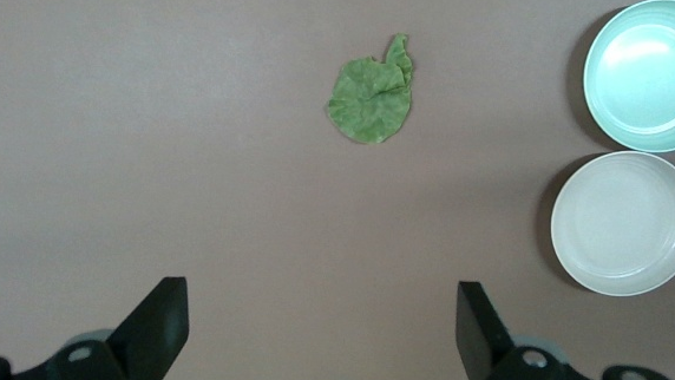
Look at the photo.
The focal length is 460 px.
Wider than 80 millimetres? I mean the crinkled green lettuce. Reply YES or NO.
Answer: YES
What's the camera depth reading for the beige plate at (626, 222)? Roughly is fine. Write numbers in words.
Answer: Six hundred twenty millimetres
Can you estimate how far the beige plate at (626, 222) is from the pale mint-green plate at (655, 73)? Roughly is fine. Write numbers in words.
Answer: Two hundred four millimetres
